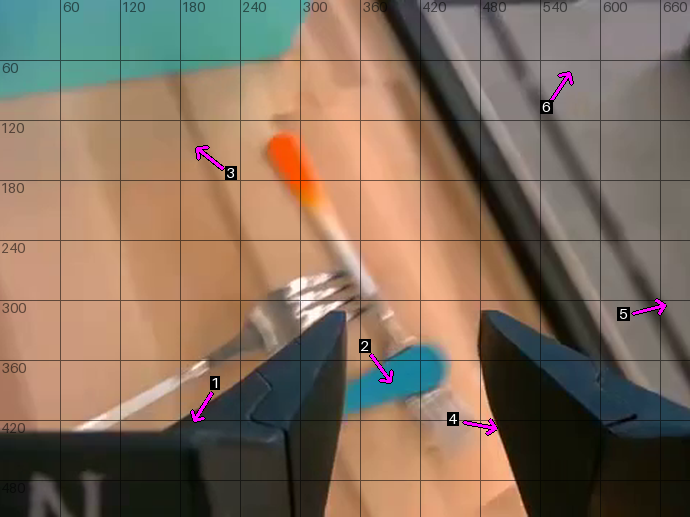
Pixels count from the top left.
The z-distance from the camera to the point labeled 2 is 8.3 in.
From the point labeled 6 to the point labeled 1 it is 77.1 in.
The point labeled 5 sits 54.7 in from the camera.
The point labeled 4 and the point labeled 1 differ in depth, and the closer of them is the point labeled 1.
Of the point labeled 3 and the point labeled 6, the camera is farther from the point labeled 6.
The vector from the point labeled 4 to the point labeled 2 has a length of 2.3 in.
